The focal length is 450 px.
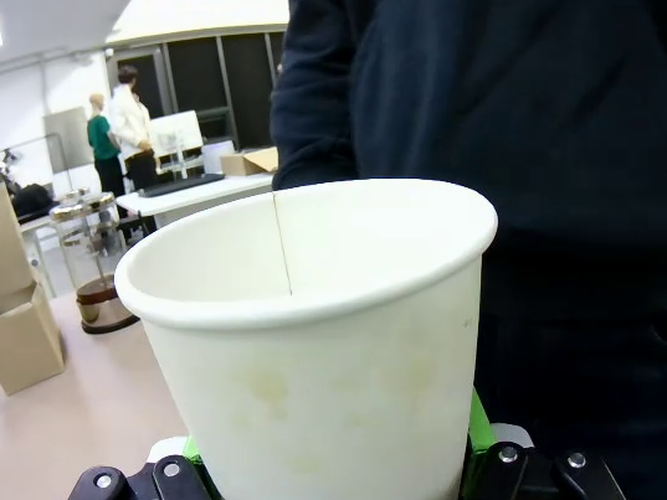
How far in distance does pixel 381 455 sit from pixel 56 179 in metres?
6.610

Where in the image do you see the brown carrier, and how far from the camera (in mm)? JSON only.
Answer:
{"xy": [4, 295], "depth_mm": 461}

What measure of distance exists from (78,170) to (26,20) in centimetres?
262.3

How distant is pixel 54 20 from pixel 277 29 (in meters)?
3.820

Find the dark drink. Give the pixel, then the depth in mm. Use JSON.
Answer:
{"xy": [101, 300], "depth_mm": 528}

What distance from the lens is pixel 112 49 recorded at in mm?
5491

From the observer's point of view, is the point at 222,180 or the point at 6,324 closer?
the point at 6,324

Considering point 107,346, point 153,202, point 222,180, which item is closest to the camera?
point 107,346

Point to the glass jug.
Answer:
(91, 262)

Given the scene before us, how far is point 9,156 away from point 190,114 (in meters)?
2.715

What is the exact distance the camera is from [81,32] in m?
4.450

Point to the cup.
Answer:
(323, 367)

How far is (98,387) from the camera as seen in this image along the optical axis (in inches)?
15.87

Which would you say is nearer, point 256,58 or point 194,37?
point 194,37

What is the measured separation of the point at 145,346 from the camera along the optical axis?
47.8 centimetres

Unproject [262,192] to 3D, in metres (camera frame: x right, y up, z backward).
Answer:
(-0.245, 0.200, -1.557)

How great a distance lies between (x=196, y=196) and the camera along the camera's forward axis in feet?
4.931

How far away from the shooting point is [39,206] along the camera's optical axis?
1678 mm

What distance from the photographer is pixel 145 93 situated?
19.439ft

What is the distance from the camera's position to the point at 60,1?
3.146 metres

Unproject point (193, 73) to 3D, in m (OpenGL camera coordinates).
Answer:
(-2.079, 2.688, -6.261)
